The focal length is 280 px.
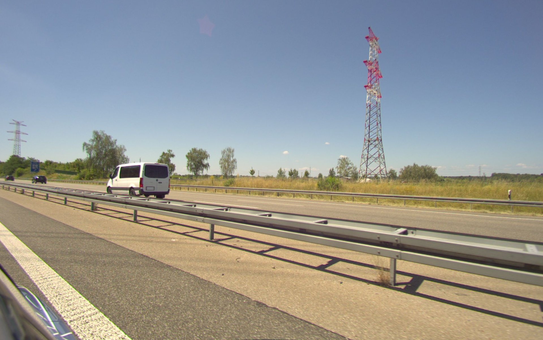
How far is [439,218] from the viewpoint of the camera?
42.1 ft

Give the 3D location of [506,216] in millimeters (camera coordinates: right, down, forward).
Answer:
(12714, 2414, 14968)

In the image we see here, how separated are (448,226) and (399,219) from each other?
197 centimetres

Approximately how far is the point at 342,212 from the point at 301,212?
2.03m

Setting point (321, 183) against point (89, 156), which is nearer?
point (321, 183)

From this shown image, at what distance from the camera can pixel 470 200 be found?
1782 cm

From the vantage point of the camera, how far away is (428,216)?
13.7m

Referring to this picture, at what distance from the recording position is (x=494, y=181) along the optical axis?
69.2 feet

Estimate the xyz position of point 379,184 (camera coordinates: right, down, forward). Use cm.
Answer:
(1070, 146, 2677)

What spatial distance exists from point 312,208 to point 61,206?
12.6 meters

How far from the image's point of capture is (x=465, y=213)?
16.0 metres

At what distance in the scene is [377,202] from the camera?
71.8 feet

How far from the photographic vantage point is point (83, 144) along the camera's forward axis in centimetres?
7868

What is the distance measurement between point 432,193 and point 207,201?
17699 millimetres

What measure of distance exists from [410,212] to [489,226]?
521 centimetres

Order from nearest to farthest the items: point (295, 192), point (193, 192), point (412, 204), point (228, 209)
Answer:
point (228, 209) → point (193, 192) → point (412, 204) → point (295, 192)

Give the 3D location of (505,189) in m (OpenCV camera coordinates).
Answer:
(17.11, 1.43, 20.30)

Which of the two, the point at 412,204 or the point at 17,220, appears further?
the point at 412,204

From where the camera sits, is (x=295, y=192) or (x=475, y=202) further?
(x=295, y=192)

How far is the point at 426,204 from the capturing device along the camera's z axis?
21.3 meters

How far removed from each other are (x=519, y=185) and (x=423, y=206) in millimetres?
6615

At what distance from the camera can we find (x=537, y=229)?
10087mm

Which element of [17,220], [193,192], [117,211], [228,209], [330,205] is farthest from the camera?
[330,205]
